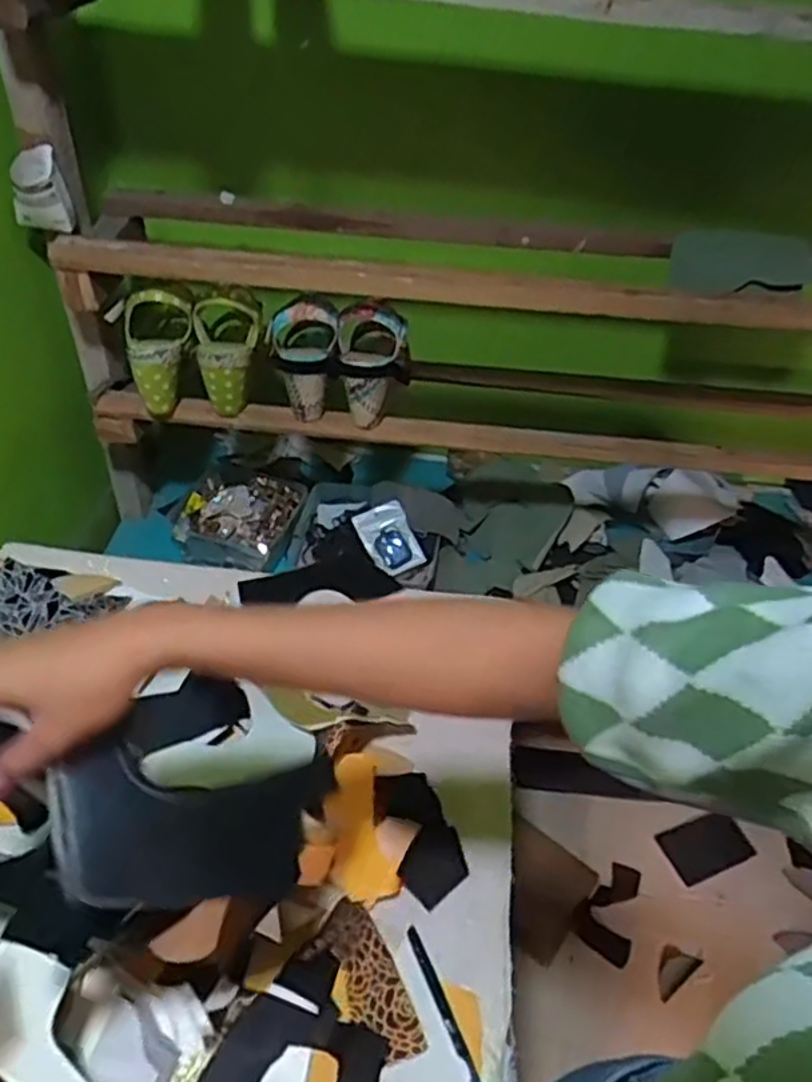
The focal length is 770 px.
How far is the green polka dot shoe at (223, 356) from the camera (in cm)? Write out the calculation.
Edge pixels: (227, 297), (227, 418)
Physical size across the view ≈ 14.7 cm
Size in pixels = 418 - 297 = 121 px
Depth = focal length · physical size / size in pixels = 770 · 14.7 / 121 = 93.5 cm
